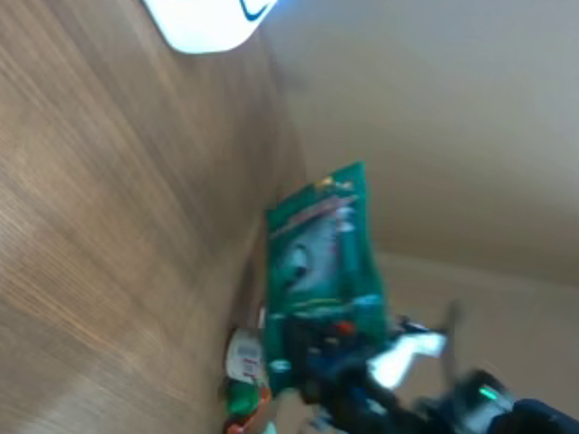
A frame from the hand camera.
Determine the additional camera distance of point [425, 277] over point [474, 0].
51.7 cm

farther from camera: point [347, 433] than point [299, 2]? True or false?
false

Point [568, 288] or point [455, 75]: which one is nearer the camera?
point [455, 75]

Is distance camera to point [353, 405] smaller than 100 cm? True or false?
true

